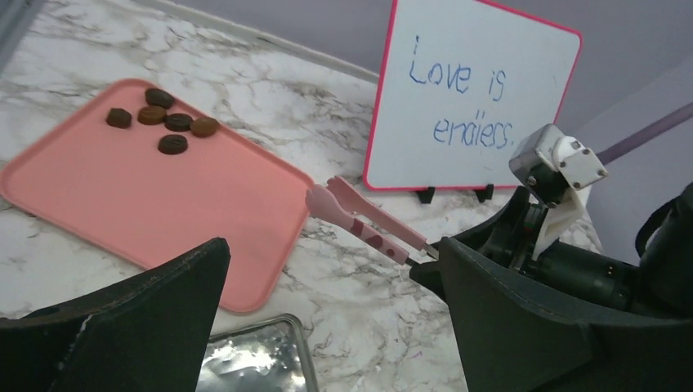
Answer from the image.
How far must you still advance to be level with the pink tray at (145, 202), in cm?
The pink tray at (145, 202) is 18.7 cm ahead.

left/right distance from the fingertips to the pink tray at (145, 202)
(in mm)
Just about 233 mm left.

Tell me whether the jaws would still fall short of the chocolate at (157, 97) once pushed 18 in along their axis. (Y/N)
N

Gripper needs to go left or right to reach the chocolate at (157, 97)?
The answer is left.

